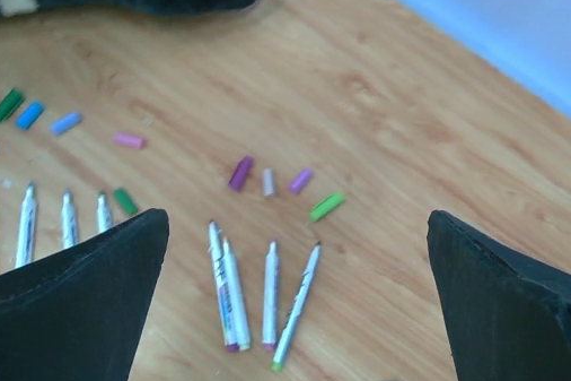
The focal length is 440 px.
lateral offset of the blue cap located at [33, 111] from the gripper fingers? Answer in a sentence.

The TCP must translate sideways to align with the blue cap located at [33, 111], by 11.7 in left.

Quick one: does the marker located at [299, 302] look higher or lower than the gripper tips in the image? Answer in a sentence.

The marker located at [299, 302] is lower in the image.

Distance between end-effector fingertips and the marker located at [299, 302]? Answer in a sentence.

The gap from the gripper tips to the marker located at [299, 302] is around 12.7 in.

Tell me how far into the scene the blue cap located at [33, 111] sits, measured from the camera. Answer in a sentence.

The scene depth at the blue cap located at [33, 111] is 18.5 in.

